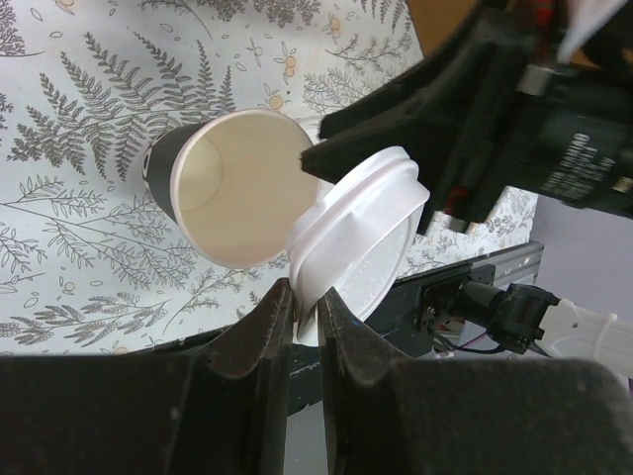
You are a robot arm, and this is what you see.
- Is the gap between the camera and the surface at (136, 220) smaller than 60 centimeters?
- Yep.
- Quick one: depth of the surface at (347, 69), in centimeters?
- Approx. 36.7 centimeters.
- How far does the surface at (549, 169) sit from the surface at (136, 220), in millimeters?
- Approx. 256 millimeters.
